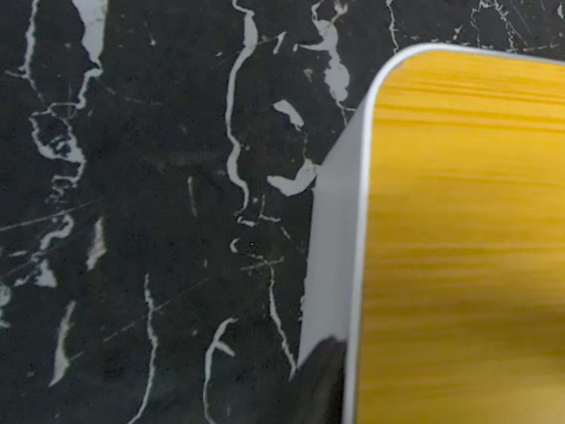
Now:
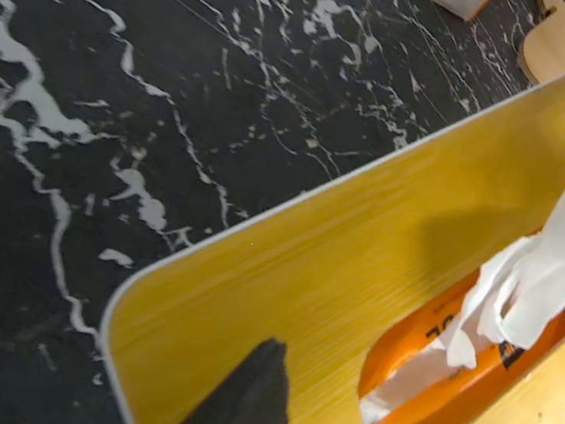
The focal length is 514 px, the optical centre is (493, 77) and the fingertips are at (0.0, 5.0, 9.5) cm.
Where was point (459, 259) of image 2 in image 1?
out of view
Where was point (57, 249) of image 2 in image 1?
[234, 78]
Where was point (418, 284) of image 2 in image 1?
out of view
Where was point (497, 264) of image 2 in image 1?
out of view
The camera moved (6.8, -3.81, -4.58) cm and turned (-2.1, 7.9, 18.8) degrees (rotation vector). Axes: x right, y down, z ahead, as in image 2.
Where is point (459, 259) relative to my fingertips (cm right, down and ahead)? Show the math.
Same point in image 1: out of view, so can't triangulate
Depth ≈ 17.3 cm
Right of the camera ≈ -1.1 cm
Down from the camera ≈ 5.7 cm
Offset = (right, down, depth) − fingertips = (-1.1, 5.7, 17.3) − (0.0, 5.0, 9.5) = (-1.1, 0.7, 7.8) cm
Between the fingers? no
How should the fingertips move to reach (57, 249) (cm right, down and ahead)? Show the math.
Same point in image 1: (234, 78)
Lens distortion: small
With the camera's turn undone = (234, 78) rotated by (2.1, -7.9, -18.8) degrees = (153, 161)
Disparity in x = 153 − 57 = 96 px
Pixels from centre = 153 − 493 = -340 px
Depth = (focal length × move right − pixels from centre × move ahead) ÷ disparity = (514 × 6.8 − (-340) × (-4.58)) ÷ 96 = (3495.2 − 1557.2) ÷ 96 = 1938 ÷ 96 = 20.2 cm
Right of the camera ≈ -17.1 cm
Down from the camera ≈ 6.3 cm
Offset = (right, down, depth) − fingertips = (-17.1, 6.3, 20.2) − (0.0, 5.0, 9.5) = (-17.1, 1.3, 10.7) cm
Between the fingers? no
